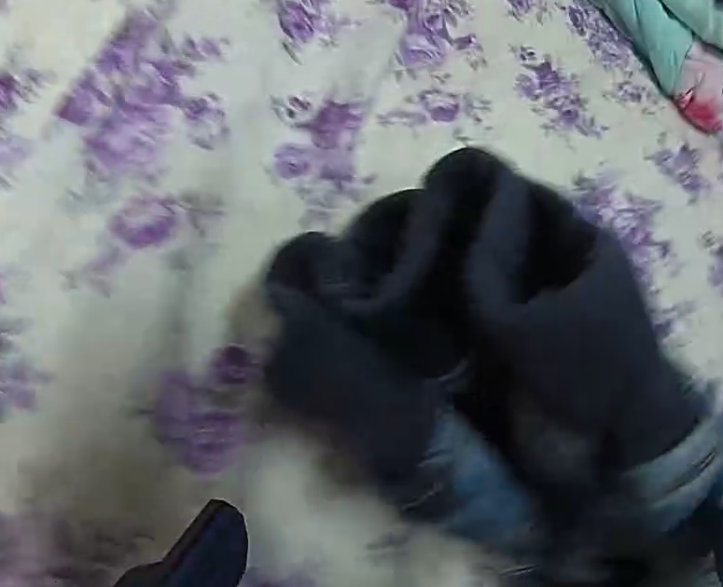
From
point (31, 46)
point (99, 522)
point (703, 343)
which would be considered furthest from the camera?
point (703, 343)

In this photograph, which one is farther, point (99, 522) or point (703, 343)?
point (703, 343)

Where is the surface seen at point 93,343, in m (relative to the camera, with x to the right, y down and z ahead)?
(-0.083, 0.013, 0.161)

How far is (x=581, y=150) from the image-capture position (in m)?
0.28

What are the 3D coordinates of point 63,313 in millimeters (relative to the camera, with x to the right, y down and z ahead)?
(-93, 4, 160)

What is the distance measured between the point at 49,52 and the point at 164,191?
0.245ft

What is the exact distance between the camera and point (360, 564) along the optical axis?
177mm

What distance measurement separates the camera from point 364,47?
0.23 m

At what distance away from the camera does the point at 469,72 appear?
0.863 ft

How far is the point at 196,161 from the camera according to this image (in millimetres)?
190

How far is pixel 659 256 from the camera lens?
0.940 ft

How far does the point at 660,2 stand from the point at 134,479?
0.40m

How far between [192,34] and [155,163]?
0.06 metres

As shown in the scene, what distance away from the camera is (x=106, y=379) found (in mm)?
160

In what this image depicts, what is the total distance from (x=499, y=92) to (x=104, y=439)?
232mm

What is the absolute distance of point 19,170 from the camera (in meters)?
0.16

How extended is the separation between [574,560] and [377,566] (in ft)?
0.22

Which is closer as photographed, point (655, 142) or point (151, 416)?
point (151, 416)

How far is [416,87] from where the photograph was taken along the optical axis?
24.6cm

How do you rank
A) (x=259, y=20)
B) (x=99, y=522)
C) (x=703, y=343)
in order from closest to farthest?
1. (x=99, y=522)
2. (x=259, y=20)
3. (x=703, y=343)

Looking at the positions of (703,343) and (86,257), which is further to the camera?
(703,343)

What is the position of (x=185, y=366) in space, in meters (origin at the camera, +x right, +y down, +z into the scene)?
(-0.055, 0.021, 0.171)

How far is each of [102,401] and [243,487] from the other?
51 mm
